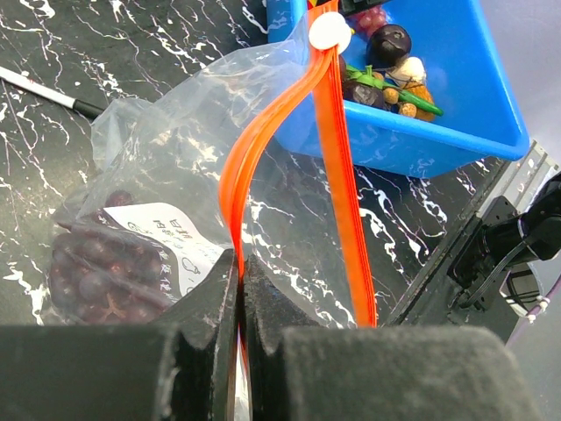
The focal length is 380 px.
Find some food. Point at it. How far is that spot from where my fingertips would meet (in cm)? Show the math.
Where the fingertips would meet: pixel (240, 262), depth ≈ 14.9 cm
Food: pixel (390, 43), depth ≈ 54.1 cm
Forward = object depth − fingertip depth = 54.1 − 14.9 = 39.2 cm
Right of the fingertips ≈ 21.0 cm
Down from the fingertips ≈ -26.4 cm
Total distance = √(forward² + right² + down²) = √(39.2² + 21.0² + (-26.4)²) = 51.7 cm
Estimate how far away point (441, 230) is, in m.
0.514
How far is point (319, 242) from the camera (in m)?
0.432
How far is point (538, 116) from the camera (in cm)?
65.5
